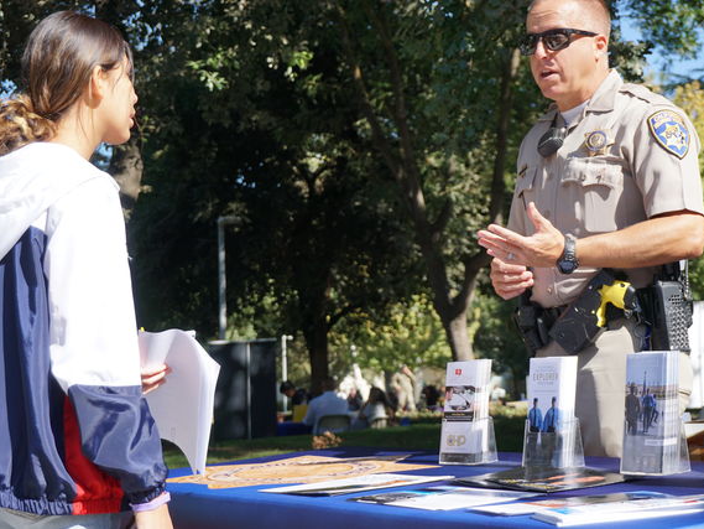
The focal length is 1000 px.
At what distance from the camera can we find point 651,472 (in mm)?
2542

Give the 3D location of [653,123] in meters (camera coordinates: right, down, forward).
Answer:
(0.95, -0.44, 3.13)

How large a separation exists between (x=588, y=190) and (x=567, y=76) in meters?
0.41

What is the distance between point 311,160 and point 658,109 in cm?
2070

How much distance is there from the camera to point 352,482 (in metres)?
2.72

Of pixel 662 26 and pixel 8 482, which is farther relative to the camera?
pixel 662 26

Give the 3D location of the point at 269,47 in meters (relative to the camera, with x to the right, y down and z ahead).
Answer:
(-1.21, -3.15, 14.62)

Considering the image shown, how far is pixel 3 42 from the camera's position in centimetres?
1309

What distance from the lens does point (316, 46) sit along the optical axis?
17.9m

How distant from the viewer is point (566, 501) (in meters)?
2.18

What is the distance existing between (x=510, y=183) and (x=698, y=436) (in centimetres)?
2043

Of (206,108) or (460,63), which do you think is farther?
(206,108)

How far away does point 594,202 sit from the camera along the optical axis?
10.6ft

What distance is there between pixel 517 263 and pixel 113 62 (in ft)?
4.71

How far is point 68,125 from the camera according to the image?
7.79ft

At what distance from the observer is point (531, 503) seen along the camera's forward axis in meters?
2.17

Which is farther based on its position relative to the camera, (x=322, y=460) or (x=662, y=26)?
(x=662, y=26)

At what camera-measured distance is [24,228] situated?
7.06 ft

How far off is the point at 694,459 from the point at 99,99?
233 cm

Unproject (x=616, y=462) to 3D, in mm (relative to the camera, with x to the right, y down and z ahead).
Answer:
(766, 573, 2892)

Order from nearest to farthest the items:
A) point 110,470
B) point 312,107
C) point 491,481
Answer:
point 110,470, point 491,481, point 312,107

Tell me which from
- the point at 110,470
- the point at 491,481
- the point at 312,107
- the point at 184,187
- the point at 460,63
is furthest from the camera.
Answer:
the point at 184,187

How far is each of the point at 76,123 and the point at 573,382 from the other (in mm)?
1437
